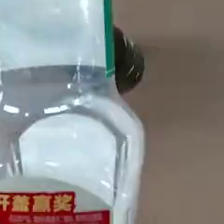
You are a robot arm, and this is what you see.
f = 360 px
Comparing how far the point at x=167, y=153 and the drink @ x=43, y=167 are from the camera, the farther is the point at x=167, y=153.
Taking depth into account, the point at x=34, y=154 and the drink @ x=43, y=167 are 0.4 cm apart.
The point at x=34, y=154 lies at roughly 9.7 cm from the camera.
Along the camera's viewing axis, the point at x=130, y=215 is 11.0 cm out.
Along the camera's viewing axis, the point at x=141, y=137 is 11.9 cm out.
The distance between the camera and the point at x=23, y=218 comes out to 9.7 cm.
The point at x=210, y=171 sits 57.2 cm from the camera.
